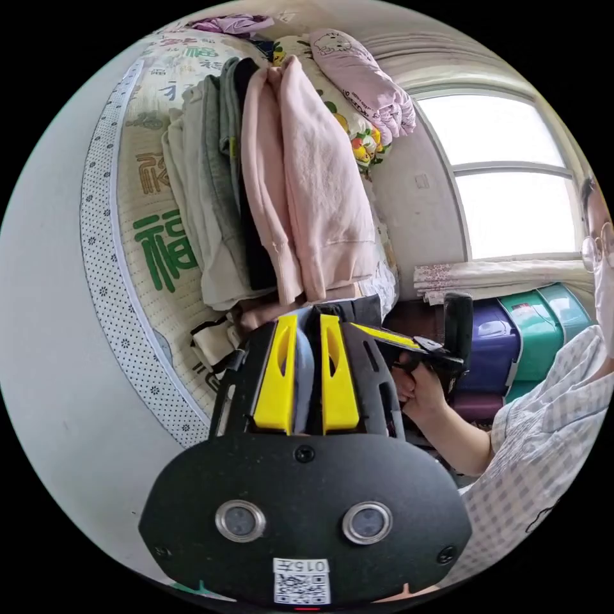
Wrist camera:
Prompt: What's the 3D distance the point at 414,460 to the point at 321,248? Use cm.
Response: About 26.1 centimetres apart.

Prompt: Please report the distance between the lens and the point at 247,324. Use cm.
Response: It's roughly 21.1 centimetres from the lens.

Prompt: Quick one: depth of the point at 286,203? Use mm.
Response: About 199 millimetres from the camera.

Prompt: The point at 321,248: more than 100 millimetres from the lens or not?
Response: yes

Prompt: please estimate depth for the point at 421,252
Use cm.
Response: About 107.0 centimetres.

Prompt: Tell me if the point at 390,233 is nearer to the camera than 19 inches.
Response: no

